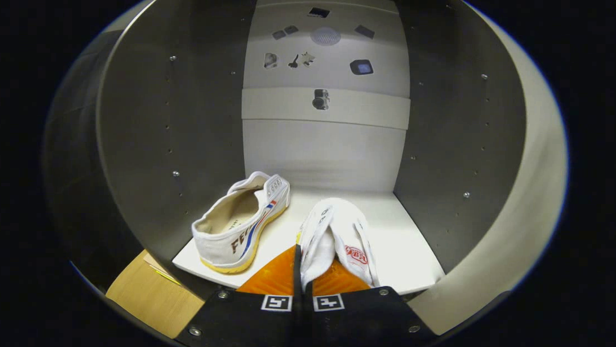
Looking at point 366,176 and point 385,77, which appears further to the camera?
point 366,176

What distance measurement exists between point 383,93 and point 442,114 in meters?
0.14

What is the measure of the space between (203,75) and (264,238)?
27.3 centimetres

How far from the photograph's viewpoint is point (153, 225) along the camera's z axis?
0.445 feet

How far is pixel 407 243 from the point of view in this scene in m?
0.21

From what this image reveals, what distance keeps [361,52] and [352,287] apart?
392mm

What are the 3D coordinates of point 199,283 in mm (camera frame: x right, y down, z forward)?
(-165, 198, 192)

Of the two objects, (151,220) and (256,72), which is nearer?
(151,220)

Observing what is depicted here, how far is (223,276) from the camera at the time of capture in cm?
15.2

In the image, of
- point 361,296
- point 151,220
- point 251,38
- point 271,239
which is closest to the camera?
point 361,296

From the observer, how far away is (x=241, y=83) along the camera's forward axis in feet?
0.99

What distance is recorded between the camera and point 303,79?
29.8 cm

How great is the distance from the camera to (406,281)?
0.14m

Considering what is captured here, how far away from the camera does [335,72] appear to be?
0.941 feet

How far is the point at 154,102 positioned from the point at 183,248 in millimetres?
207

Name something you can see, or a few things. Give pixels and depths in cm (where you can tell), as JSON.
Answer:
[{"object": "flat white shelf board", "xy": [411, 253], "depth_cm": 19.0}, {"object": "open shoe cabinet", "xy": [455, 130]}]

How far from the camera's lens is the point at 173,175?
0.17 metres

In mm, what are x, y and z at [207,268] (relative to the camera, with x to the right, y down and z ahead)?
(-113, 126, 158)
